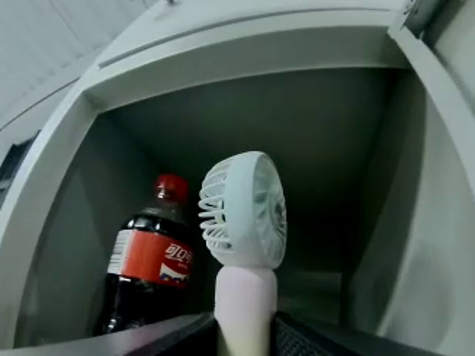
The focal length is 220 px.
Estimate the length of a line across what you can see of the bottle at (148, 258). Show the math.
Physical span ≈ 5.6 cm
Opposite edges: (113, 250), (190, 268)
Span in pixels = √((190 − 113)² + (268 − 250)²) = 79 px
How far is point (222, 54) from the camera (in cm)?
12.9
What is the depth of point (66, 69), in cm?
162.7
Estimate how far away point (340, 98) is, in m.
0.17
